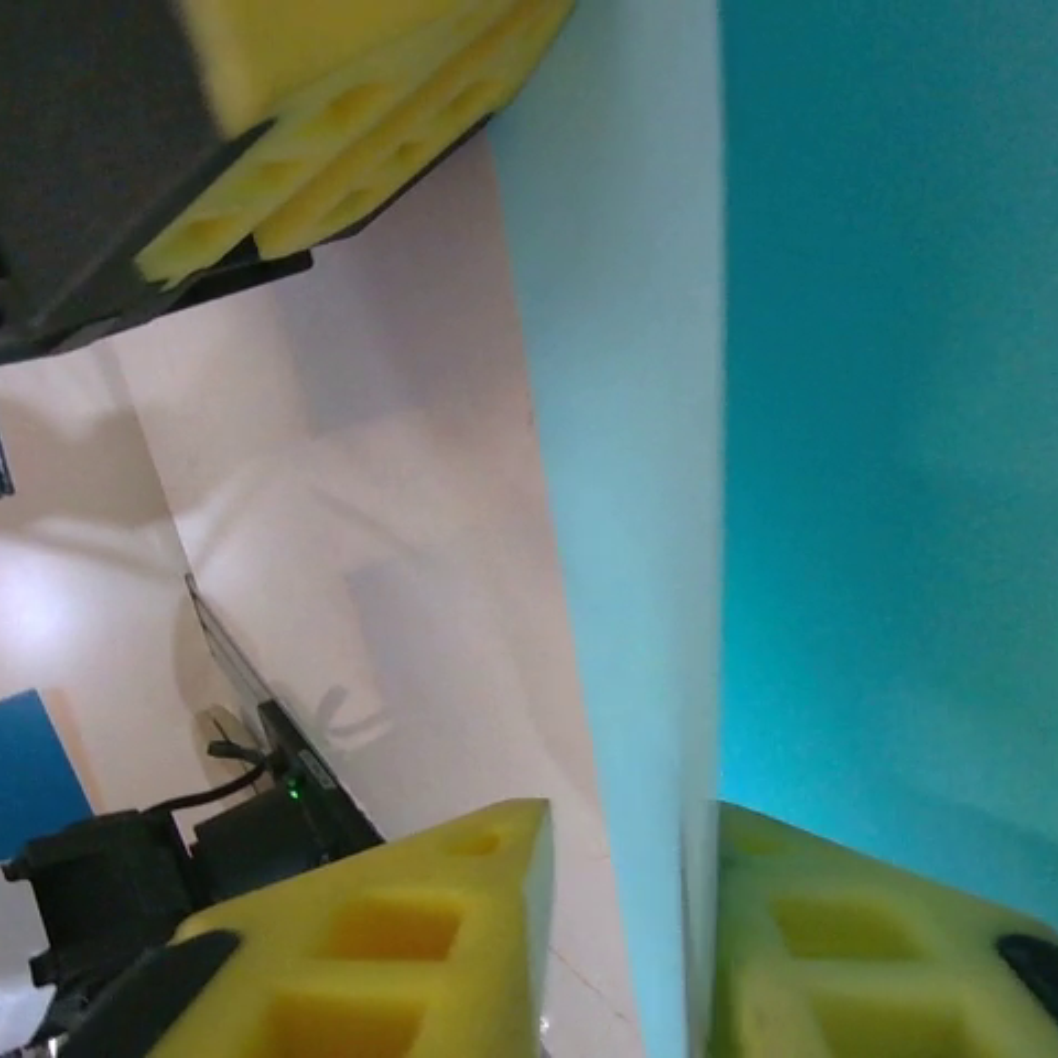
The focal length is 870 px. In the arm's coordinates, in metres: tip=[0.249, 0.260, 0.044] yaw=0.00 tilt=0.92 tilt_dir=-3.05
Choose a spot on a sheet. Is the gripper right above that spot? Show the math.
Sheet: pixel (964, 441)
Spot straight below the gripper: (823, 712)
Gap right in the picture ≈ 0.011 m
Gap up in the picture ≈ 0.042 m
Picture right, in the arm's axes = (cos(yaw), sin(yaw)) = (cos(0.00), sin(0.00)) = (1.000, 0.000)
Picture up, in the arm's axes = (-sin(yaw), cos(yaw)) = (0.000, 1.000)
Move = gap right · picture right + gap up · picture up = 0.011 · (1.000, 0.000) + 0.042 · (0.000, 1.000) = (0.011, 0.042) m
Target = tip + move = (0.249, 0.260) + (0.011, 0.042) = (0.260, 0.302) m
Length of the move = √(0.011² + 0.042²) = 0.043 m
Lined up (within 0.02 m)? 0.043 ≥ 0.02, so no
